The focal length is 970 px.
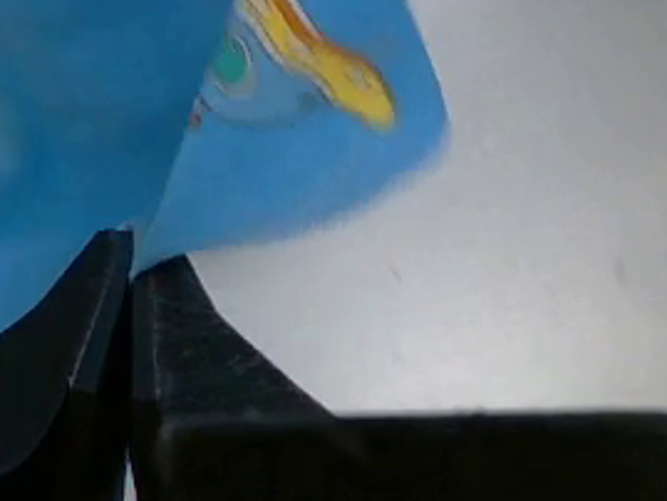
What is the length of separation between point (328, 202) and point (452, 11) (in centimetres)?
6.5

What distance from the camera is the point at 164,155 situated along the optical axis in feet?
0.85

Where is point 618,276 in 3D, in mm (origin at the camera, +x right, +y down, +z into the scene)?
(82, 7, 306)

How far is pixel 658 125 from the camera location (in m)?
0.30

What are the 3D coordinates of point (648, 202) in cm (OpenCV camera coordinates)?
(9.0, -1.5, 30.1)

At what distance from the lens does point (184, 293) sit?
11.3 cm

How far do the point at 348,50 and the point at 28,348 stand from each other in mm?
184

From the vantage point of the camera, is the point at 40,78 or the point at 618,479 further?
the point at 40,78

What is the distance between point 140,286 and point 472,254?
19.2cm

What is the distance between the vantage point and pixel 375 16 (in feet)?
0.86

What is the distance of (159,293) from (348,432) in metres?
0.08

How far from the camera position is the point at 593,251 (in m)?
0.30

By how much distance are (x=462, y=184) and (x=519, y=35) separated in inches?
1.79

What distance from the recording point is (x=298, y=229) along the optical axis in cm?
28.5

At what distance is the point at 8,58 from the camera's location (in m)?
0.25

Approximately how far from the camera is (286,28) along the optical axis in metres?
0.26

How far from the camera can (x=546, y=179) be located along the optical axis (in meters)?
0.29

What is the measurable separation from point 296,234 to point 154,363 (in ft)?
0.64

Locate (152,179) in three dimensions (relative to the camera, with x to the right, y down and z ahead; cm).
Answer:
(-4.9, -1.9, 26.0)
